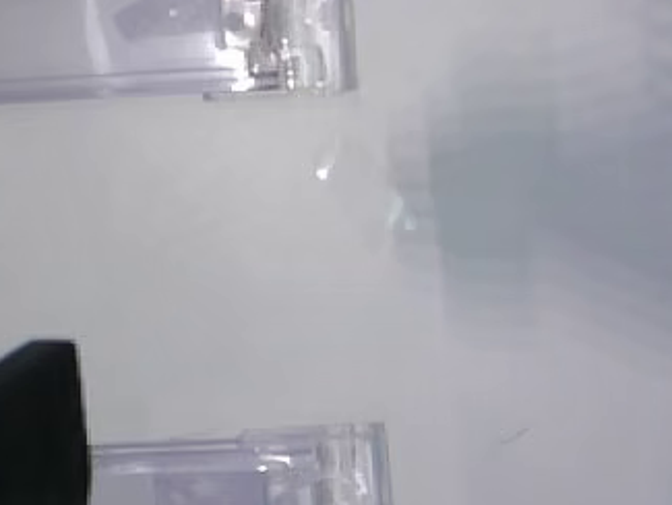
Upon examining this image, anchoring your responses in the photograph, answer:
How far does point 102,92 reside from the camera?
25.7 centimetres

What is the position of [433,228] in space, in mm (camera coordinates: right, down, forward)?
(24, -6, 250)

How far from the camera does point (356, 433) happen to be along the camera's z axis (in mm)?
266

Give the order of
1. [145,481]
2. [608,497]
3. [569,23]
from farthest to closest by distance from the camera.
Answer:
1. [145,481]
2. [608,497]
3. [569,23]

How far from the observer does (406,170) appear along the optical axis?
24.8cm

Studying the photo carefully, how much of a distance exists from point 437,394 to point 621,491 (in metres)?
0.053

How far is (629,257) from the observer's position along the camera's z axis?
0.243m

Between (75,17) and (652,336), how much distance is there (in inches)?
6.43

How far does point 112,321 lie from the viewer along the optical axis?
0.271 m

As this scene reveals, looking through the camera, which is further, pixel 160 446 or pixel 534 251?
pixel 160 446

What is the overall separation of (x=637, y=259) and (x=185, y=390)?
122mm

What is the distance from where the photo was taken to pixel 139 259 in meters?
0.266

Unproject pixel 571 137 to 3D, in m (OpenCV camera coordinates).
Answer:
(0.057, -0.028, 0.239)

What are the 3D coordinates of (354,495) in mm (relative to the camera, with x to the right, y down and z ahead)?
(5, 64, 270)

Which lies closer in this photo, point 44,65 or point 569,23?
point 569,23

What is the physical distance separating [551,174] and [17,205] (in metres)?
0.137

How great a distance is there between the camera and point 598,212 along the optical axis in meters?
0.242

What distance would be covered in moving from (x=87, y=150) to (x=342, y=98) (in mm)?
67

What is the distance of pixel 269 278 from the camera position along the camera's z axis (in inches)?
10.28

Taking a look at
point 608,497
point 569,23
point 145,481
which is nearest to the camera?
point 569,23

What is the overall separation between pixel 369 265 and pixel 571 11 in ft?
0.262

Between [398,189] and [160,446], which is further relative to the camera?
[160,446]

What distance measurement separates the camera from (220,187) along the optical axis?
0.846 ft
